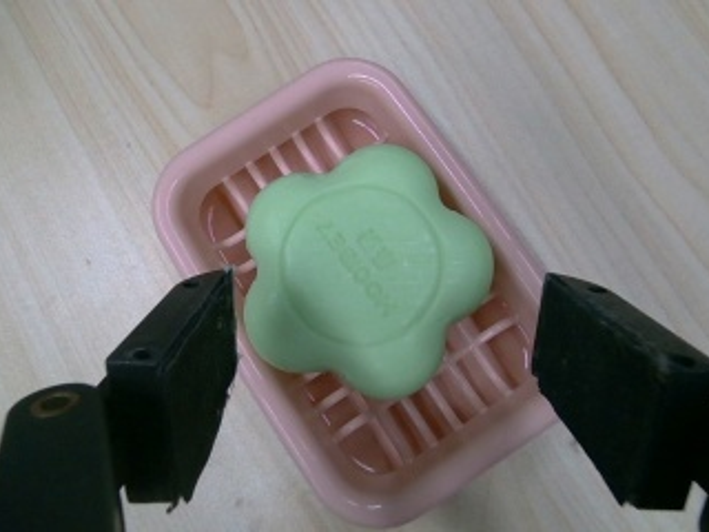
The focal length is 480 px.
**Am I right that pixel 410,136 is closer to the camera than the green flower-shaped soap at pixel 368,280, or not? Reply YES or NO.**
NO

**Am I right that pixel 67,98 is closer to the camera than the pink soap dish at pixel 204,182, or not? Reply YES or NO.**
NO

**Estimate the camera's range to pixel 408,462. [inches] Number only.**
5.5

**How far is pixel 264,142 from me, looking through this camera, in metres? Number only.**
0.147

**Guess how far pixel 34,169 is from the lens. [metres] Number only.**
0.175

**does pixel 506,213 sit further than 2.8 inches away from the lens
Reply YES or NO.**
YES

